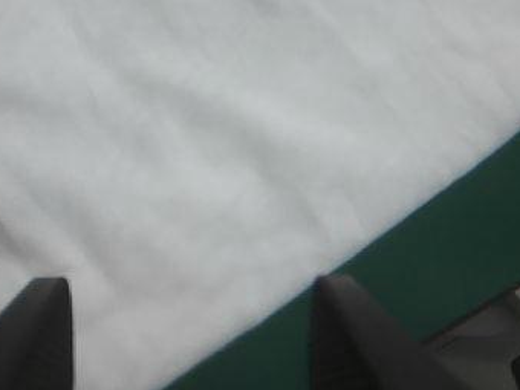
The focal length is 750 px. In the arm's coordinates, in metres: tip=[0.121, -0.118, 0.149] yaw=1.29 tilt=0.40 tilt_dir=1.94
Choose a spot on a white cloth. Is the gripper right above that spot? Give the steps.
White cloth: pixel (155, 54)
Spot straight below the gripper: (98, 222)
Error right in the image ≈ 0.018 m
Error up in the image ≈ 0.043 m
Image right, in the arm's axes = (cos(yaw), sin(yaw)) = (cos(1.29), sin(1.29)) = (0.277, 0.961)
Image up, in the arm's axes = (-sin(yaw), cos(yaw)) = (-0.961, 0.277)
Move = error right × image right + error up × image up = 0.018 × (0.277, 0.961) + 0.043 × (-0.961, 0.277) = (-0.036, 0.029) m
New position = tip + move = (0.121, -0.118) + (-0.036, 0.029) = (0.085, -0.089) m
Distance to move = √((-0.036)² + 0.029²) = 0.046 m
Lined up (within 0.02 m)? 0.046 ≥ 0.02, so no
